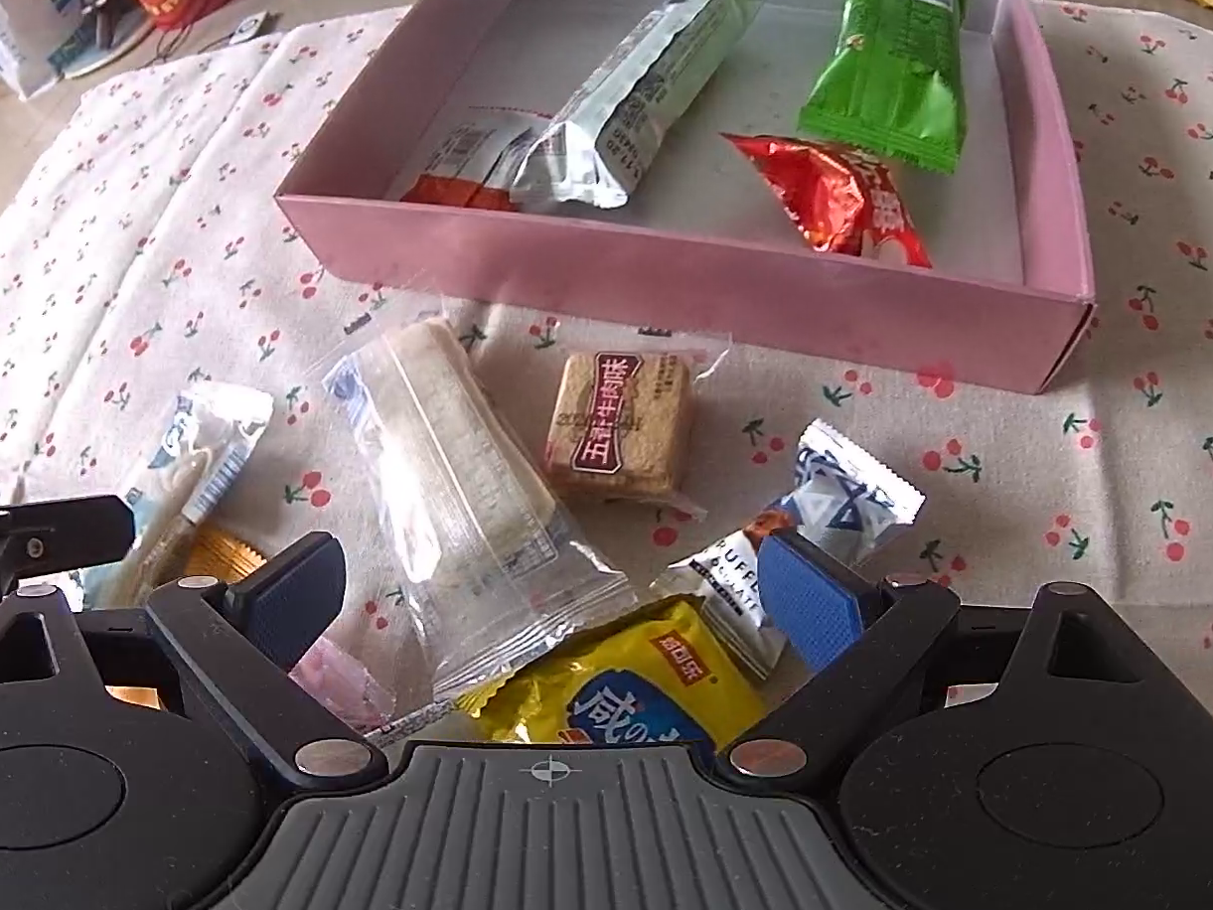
Input: Please compute the straight-line distance between the brown biscuit pack at pixel column 621, row 428 and the small red-and-white packet at pixel column 467, row 160. Use cm. Just the number.
Output: 12.9
Input: Tell me which of the silver pack at pixel column 641, row 95 and the yellow pack at pixel column 631, row 691 is more distant from the lens.
Output: silver pack
Input: What's the range from the camera to the small red-and-white packet at pixel column 467, row 160, in cm? Just the number.
Output: 26.7
Input: Any idea how wide the brown biscuit pack at pixel column 621, row 428 is, in cm? Just the number.
Output: 3.7
Input: closer one? the green pack at pixel column 889, row 66 / the blue-and-white packet at pixel column 839, row 503
Output: blue-and-white packet
